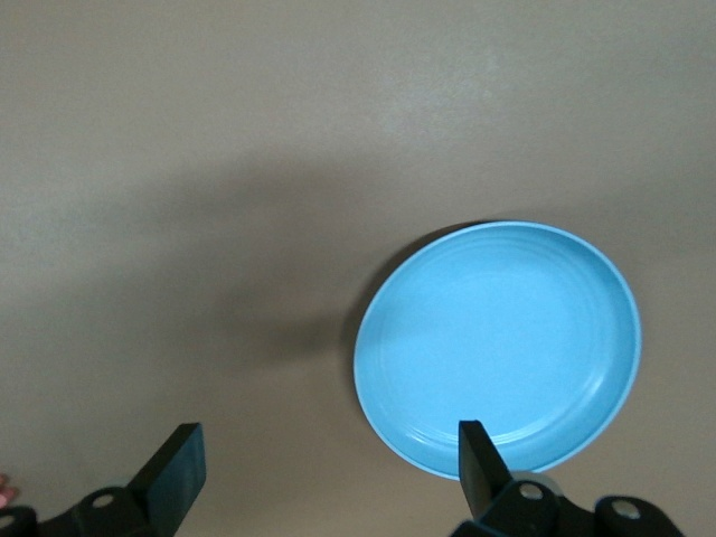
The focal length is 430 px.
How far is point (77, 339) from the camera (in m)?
0.311
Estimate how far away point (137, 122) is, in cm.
27.3
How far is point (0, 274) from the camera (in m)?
0.297
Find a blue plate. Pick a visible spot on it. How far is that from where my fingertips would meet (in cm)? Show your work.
Where the fingertips would meet: at (331, 427), depth: about 16.4 cm
Blue plate: at (506, 327), depth: about 31.0 cm
Forward = object depth - fingertip depth = 31.0 - 16.4 = 14.6 cm
Right of the fingertips: about 11.6 cm
Down from the fingertips: about -1.9 cm
Straight-line distance = sqrt(forward^2 + right^2 + down^2) = sqrt(14.6^2 + 11.6^2 + (-1.9)^2) = 18.7 cm
